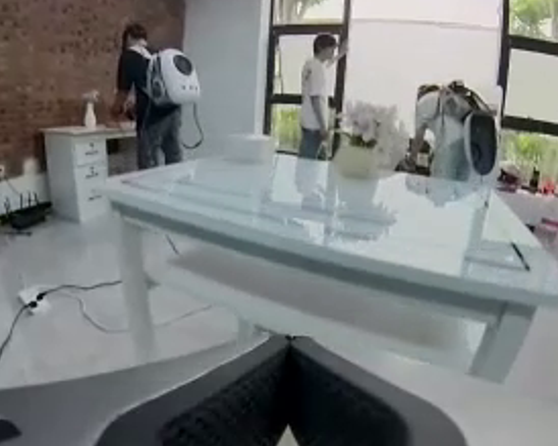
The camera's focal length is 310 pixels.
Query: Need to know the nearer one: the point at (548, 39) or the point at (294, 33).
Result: Of the point at (548, 39) and the point at (294, 33), the lower depth value goes to the point at (548, 39).
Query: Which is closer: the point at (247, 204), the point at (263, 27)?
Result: Comparing how far the point at (247, 204) and the point at (263, 27) are from the camera, the nearer is the point at (247, 204).
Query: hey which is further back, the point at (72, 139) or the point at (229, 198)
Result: As for the point at (72, 139) and the point at (229, 198), the farther away is the point at (72, 139).
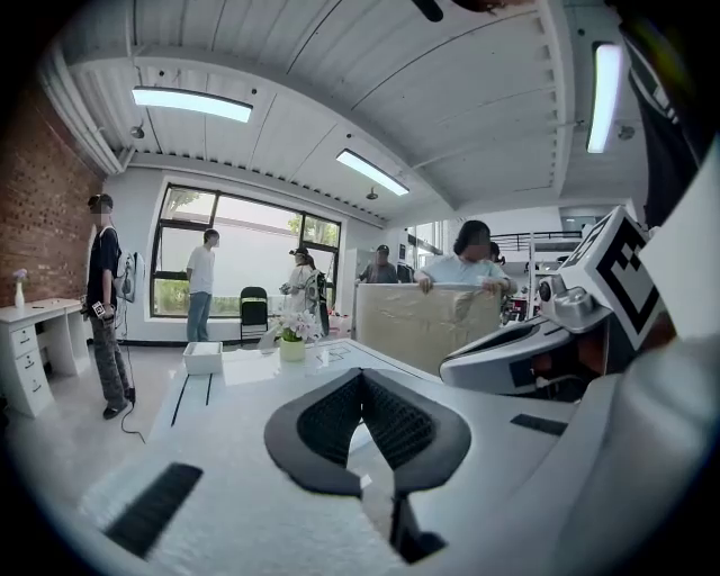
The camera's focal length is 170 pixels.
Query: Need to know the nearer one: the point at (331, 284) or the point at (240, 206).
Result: Of the point at (331, 284) and the point at (240, 206), the lower depth value goes to the point at (240, 206).
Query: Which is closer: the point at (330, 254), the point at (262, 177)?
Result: Comparing how far the point at (330, 254) and the point at (262, 177) are from the camera, the nearer is the point at (262, 177).
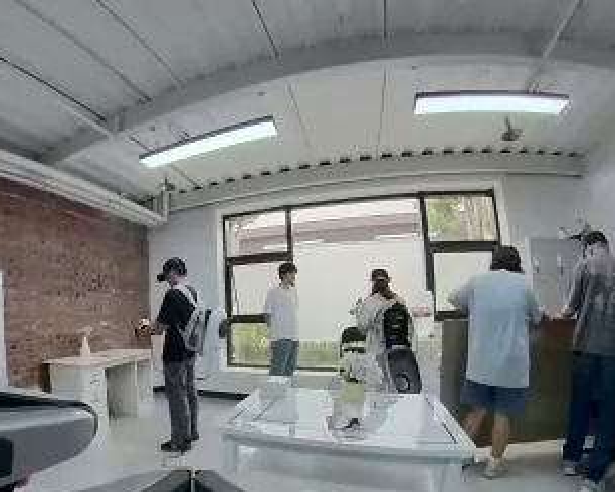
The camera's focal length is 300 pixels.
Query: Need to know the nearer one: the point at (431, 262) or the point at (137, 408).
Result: Of the point at (431, 262) and the point at (137, 408), the lower depth value goes to the point at (137, 408).
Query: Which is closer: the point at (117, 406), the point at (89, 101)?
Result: Comparing how far the point at (117, 406) and the point at (89, 101) are from the camera, the nearer is the point at (89, 101).
